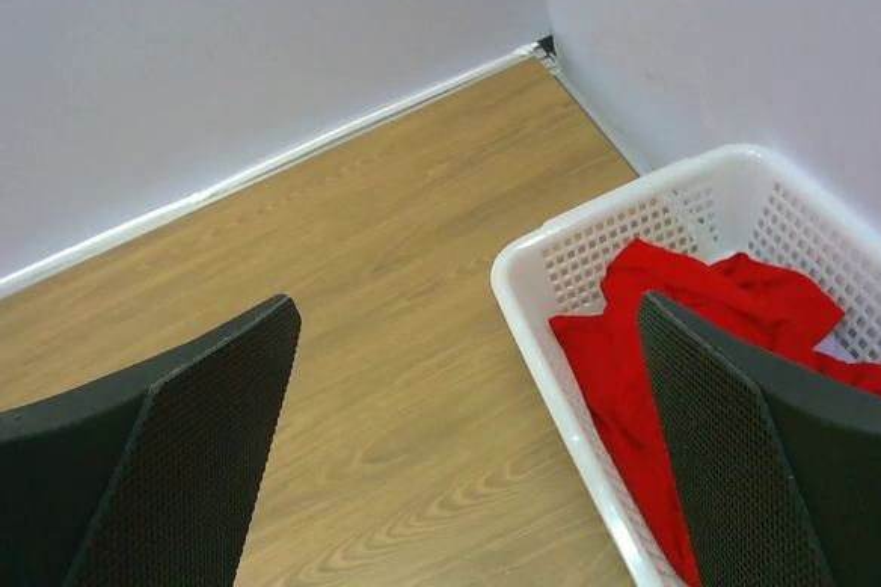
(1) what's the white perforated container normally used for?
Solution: It's normally used for holding or carrying things like laundry.
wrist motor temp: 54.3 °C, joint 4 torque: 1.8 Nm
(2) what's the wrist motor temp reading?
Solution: 54.3 °C
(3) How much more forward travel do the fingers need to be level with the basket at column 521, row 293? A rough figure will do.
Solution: 8 inches
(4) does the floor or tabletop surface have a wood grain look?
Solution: Yes, it does.
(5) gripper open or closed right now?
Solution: The gripper is open.
